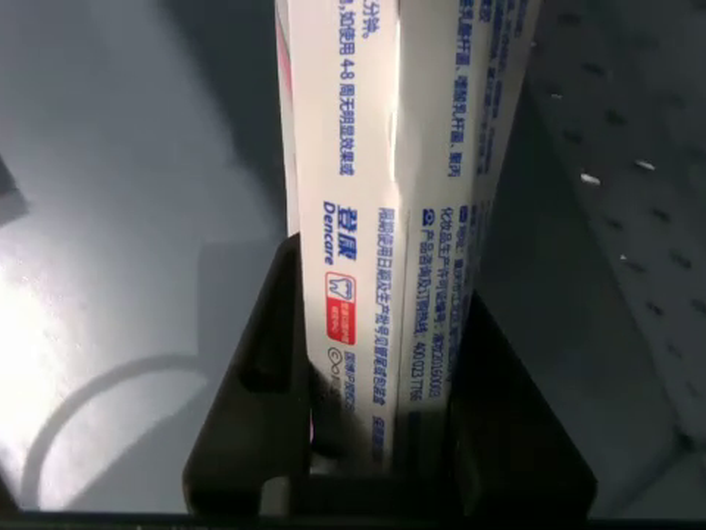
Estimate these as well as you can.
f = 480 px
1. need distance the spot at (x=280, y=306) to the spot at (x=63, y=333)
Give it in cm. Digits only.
13.0
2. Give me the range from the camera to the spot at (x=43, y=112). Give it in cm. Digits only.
18.3
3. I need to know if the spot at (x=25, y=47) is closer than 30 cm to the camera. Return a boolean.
true
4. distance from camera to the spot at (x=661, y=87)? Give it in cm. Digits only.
20.4
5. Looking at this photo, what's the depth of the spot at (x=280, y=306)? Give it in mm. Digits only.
97
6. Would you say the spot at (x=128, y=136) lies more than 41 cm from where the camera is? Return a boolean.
false
